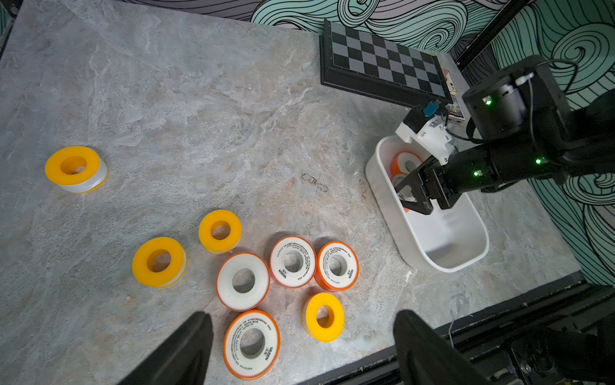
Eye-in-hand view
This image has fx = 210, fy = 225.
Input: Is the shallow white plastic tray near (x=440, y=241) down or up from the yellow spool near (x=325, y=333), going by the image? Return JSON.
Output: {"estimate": "up"}
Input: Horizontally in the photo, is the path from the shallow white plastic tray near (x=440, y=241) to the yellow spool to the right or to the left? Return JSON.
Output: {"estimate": "left"}
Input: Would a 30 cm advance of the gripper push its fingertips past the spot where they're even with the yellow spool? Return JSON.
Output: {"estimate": true}
